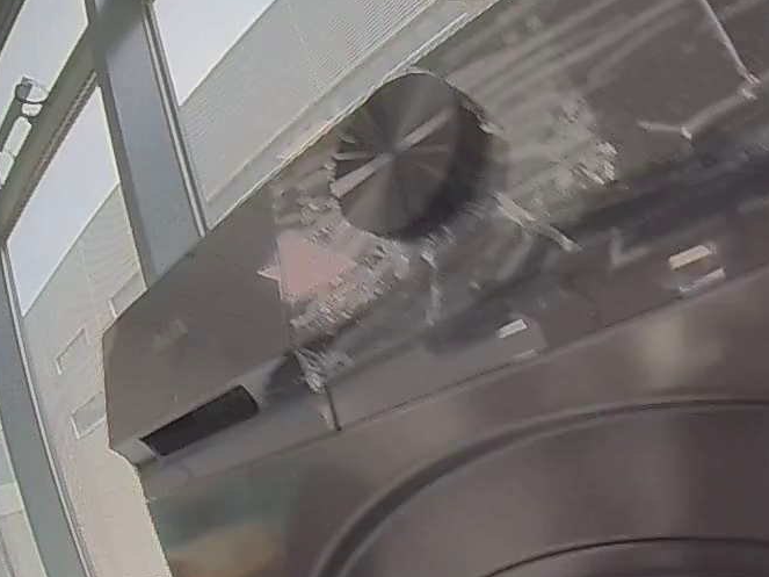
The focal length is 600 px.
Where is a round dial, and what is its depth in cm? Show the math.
Position in the image: (411, 154)
Edges: (344, 218), (475, 101)
Span in pixels = √((475 − 344)² + (218 − 101)²) = 176 px
Real span ≈ 6.1 cm
Distance = focal length × real span ÷ span in pixels = 600 × 6.1 ÷ 176 = 20.8 cm
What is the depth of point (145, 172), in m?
1.308
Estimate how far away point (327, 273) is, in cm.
23.7
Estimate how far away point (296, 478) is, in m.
0.274
